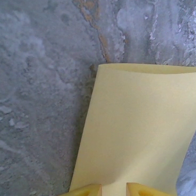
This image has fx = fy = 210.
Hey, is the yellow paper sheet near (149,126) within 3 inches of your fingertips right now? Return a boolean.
True
